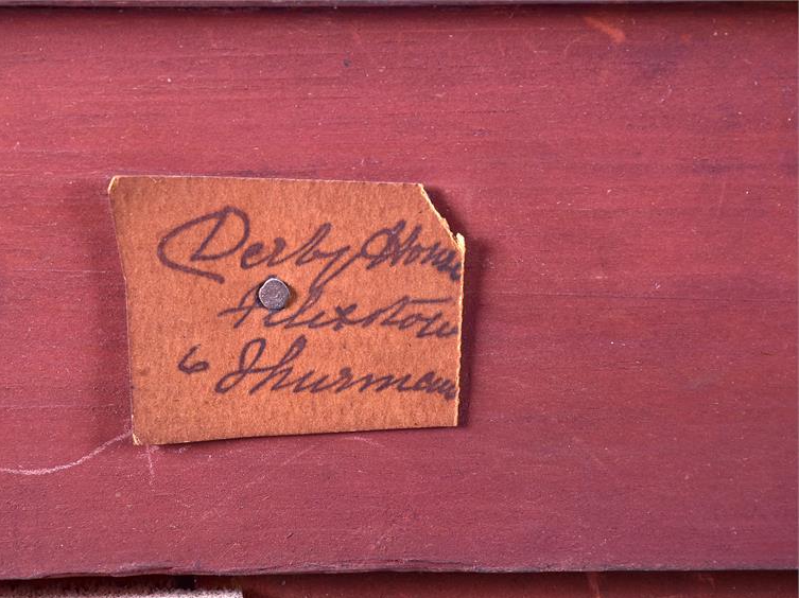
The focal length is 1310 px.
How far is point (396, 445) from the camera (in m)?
0.224
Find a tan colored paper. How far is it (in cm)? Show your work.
Location: (326, 323)
Edge pixels: (128, 292), (459, 323)
Size in the image = √((459 − 128)² + (323 − 292)²) = 332 px
Real size ≈ 5.5 cm
Depth = focal length × real size ÷ size in the image = 1310 × 5.5 ÷ 332 = 21.7 cm
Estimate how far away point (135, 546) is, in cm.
22.2
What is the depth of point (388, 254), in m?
0.218
